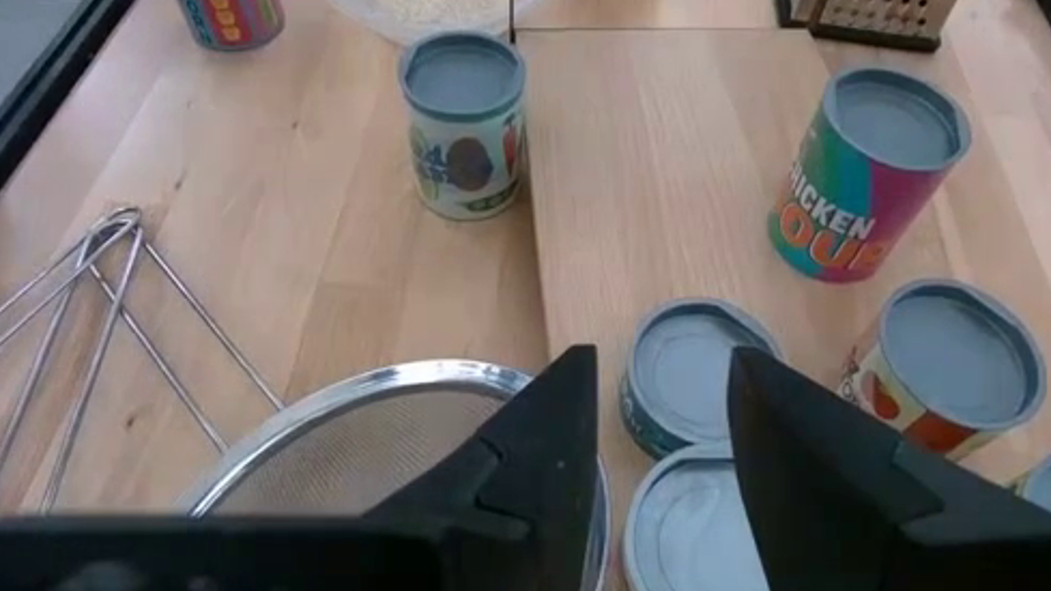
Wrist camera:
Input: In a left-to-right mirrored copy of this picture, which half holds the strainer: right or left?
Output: Right.
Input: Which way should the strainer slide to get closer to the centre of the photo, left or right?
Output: Right.
